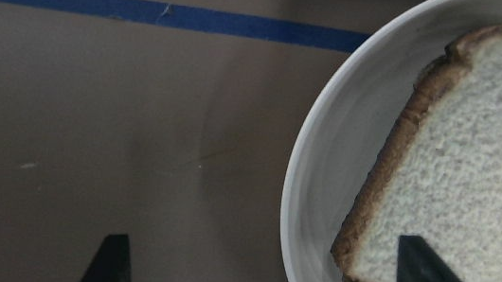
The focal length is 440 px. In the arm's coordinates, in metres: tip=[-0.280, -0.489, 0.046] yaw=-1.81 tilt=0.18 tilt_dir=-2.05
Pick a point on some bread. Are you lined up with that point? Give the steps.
Bread: at (445, 182)
Spot straight below the gripper: (234, 192)
Error right in the image ≈ 0.088 m
Error up in the image ≈ 0.010 m
Image right, in the arm's axes = (cos(yaw), sin(yaw)) = (cos(-1.81), sin(-1.81)) = (-0.237, -0.972)
Image up, in the arm's axes = (-sin(yaw), cos(yaw)) = (0.972, -0.237)
Move = error right × image right + error up × image up = 0.088 × (-0.237, -0.972) + 0.010 × (0.972, -0.237) = (-0.011, -0.088) m
New position = tip + move = (-0.280, -0.489) + (-0.011, -0.088) = (-0.291, -0.577) m
Length of the move = √((-0.011)² + (-0.088)²) = 0.089 m
Lined up (within 0.02 m)? 0.089 ≥ 0.02, so no
